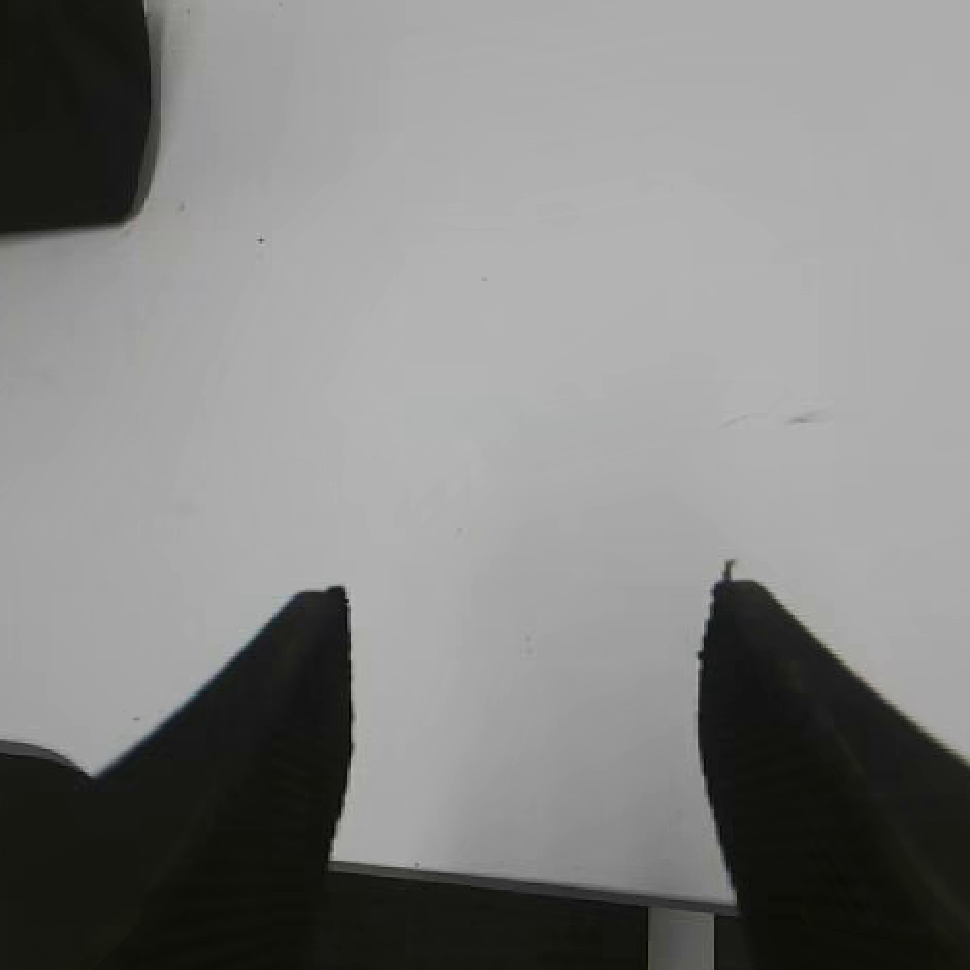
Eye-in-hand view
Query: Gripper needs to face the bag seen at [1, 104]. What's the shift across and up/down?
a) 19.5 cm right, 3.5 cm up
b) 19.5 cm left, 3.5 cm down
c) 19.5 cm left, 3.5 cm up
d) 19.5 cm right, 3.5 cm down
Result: c) 19.5 cm left, 3.5 cm up
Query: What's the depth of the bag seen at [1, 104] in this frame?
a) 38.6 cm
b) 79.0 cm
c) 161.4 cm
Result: a) 38.6 cm
